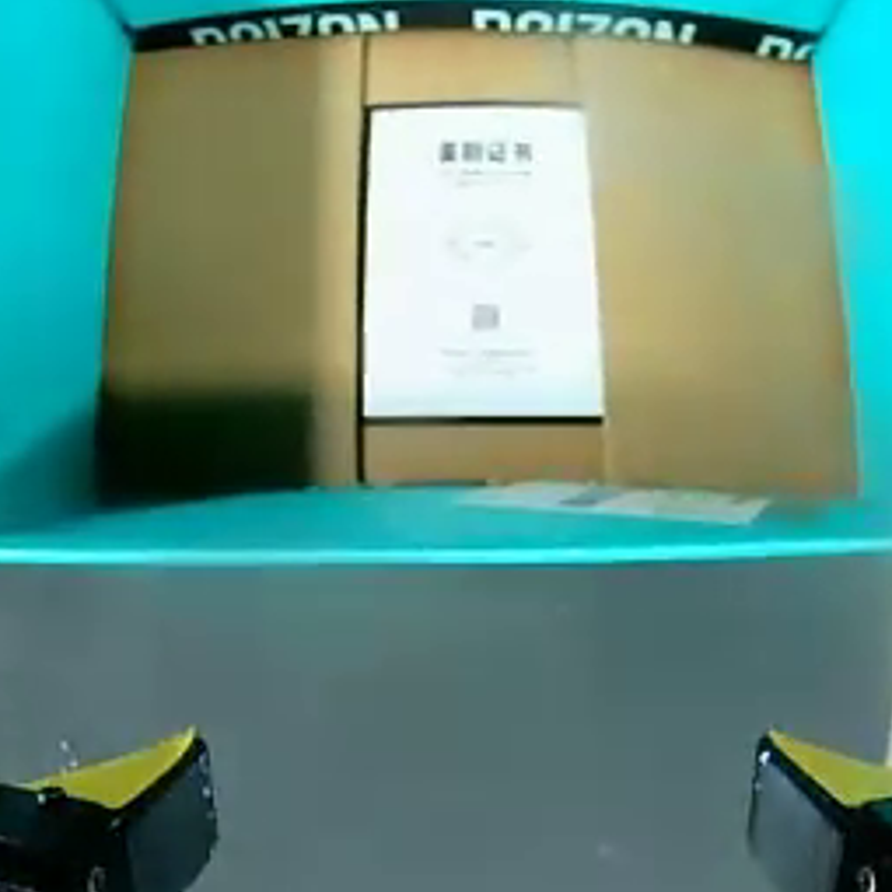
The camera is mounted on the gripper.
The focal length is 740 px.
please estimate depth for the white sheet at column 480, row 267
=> 34.5 centimeters, roughly.
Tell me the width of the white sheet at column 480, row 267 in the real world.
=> 11.2 centimeters or so.
